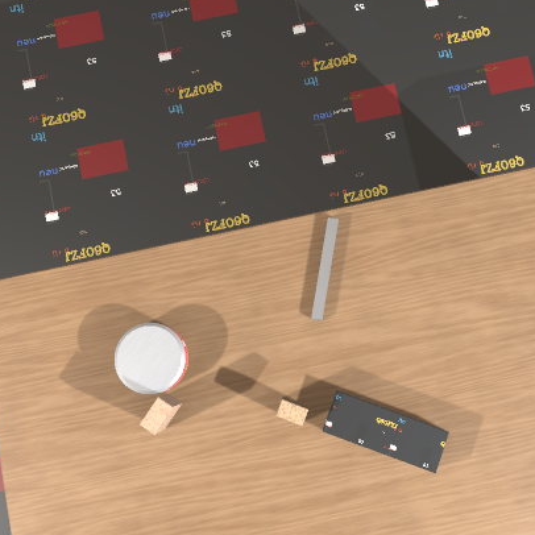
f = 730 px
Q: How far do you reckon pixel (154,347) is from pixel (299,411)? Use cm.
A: About 19 centimetres.
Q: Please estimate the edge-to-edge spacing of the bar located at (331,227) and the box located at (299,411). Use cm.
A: About 10 centimetres.
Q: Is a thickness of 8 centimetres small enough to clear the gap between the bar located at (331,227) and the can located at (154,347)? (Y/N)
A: Y.
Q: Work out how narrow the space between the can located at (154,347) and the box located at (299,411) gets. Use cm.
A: About 12 centimetres.
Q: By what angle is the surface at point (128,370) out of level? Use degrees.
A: About 1°.
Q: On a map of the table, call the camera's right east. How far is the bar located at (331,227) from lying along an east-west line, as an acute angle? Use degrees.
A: About 80°.
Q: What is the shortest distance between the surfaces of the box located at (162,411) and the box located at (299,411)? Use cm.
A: About 12 centimetres.
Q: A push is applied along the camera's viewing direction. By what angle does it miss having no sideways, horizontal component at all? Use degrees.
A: About 7°.
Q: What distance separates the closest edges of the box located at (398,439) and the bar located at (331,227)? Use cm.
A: About 9 centimetres.
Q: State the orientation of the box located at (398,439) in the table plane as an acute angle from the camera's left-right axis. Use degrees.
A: About 20°.
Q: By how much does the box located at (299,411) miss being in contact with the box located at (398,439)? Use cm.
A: About 3 centimetres.
